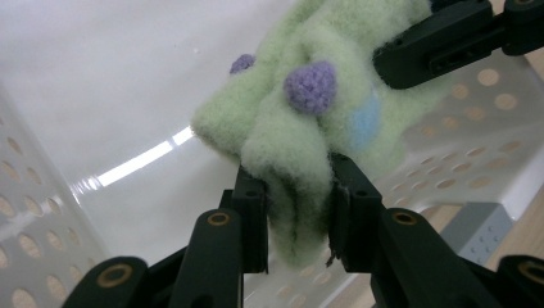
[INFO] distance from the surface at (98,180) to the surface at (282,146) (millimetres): 107
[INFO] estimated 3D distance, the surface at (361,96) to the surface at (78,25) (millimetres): 157
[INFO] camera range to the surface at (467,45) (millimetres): 85
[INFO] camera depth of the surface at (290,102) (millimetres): 89
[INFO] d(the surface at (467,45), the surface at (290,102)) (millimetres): 57
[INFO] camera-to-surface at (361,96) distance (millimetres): 95
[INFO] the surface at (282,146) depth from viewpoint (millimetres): 83
